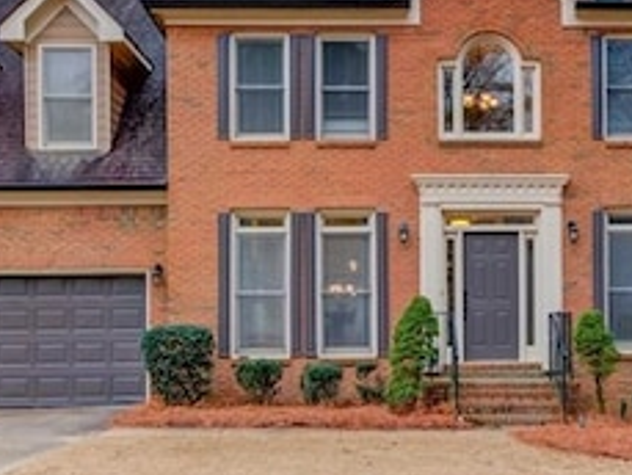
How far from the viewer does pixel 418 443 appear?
11.6 metres

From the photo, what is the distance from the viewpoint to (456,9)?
1448 cm

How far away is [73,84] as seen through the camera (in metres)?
15.8

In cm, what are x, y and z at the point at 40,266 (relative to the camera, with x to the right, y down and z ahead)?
(-432, 44, 1534)

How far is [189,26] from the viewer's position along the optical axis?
561 inches

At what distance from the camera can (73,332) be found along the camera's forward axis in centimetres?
1551

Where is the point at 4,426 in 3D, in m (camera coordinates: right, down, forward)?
(-4.12, 2.48, 13.01)

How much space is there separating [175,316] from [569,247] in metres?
5.79

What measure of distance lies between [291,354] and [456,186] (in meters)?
3.41

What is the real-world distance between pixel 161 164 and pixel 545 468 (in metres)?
8.06

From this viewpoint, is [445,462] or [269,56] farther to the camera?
[269,56]

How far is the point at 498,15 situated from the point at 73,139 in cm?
689

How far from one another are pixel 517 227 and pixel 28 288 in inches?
297

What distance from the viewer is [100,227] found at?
1541 cm

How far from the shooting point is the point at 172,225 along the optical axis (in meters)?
14.4

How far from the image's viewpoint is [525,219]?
14623 mm

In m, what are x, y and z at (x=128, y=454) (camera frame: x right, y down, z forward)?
(-1.97, 2.25, 10.37)

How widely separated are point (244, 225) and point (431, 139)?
3.00 m

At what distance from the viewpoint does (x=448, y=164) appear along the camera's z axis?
1451cm

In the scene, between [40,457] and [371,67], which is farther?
[371,67]
